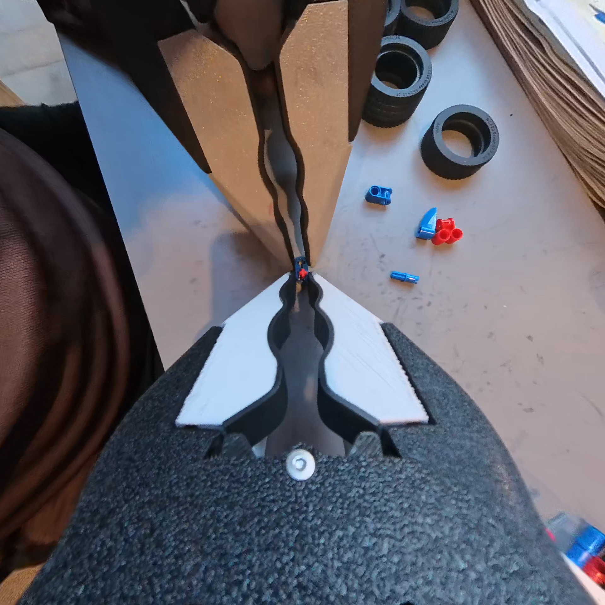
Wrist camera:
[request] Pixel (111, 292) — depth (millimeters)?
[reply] 197 millimeters
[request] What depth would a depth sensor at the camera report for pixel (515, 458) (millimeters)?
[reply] 147 millimeters
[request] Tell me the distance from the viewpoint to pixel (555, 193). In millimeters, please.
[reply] 169 millimeters
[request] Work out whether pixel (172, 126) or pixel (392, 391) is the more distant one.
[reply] Pixel (172, 126)
